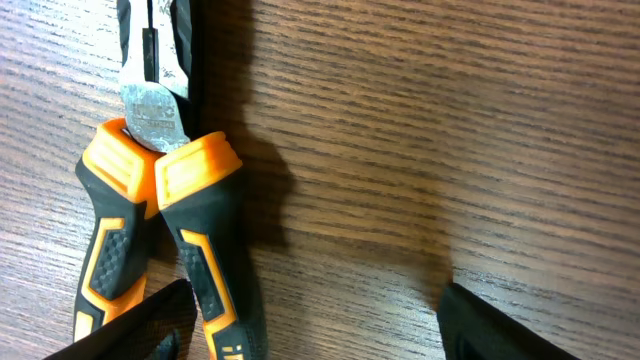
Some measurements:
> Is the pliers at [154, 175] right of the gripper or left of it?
Left
